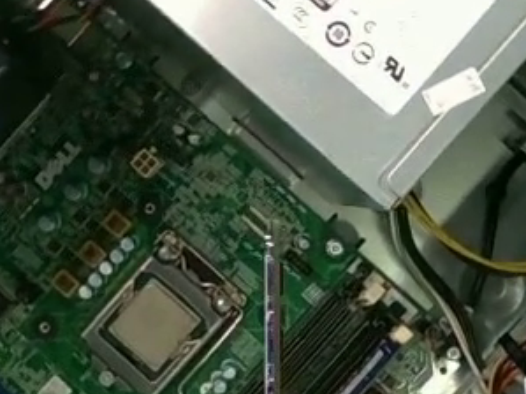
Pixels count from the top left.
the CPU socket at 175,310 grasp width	6.5 cm
